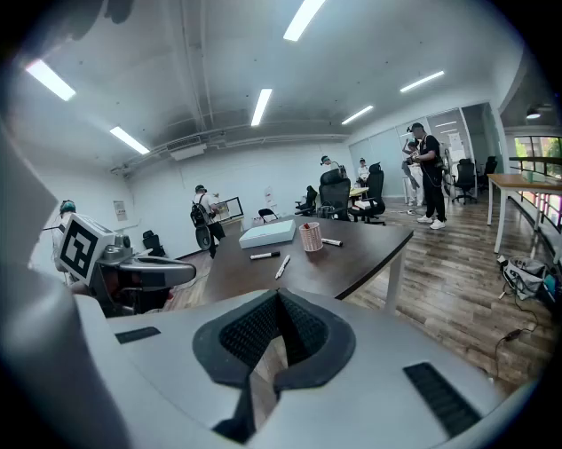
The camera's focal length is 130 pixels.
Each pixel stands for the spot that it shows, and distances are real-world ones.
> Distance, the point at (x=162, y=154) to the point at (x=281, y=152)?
~12.4 feet.
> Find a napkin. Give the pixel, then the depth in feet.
The camera can't see the napkin from here.
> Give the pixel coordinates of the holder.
(x=311, y=236)
